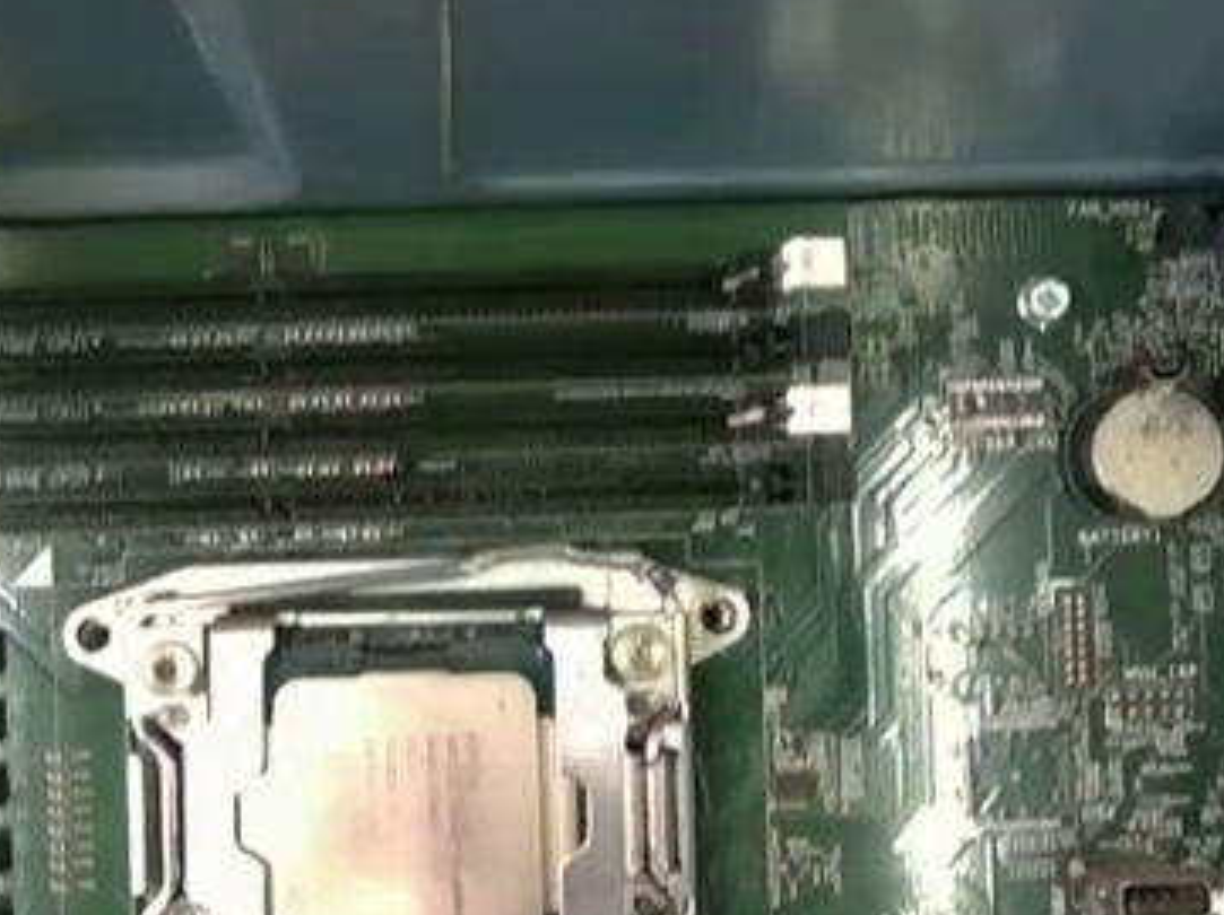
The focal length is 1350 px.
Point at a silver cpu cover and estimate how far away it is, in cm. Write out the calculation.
Pixel: (432, 815)
Opposite edges: (130, 821), (689, 801)
Size in the image = sqrt((689 - 130)^2 + (821 - 801)^2) = 559 px
True size ≈ 8.2 cm
Distance = focal length * true size / size in the image = 1350 * 8.2 / 559 = 19.8 cm
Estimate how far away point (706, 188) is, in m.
0.20
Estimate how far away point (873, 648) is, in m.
0.20
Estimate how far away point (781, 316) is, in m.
0.19
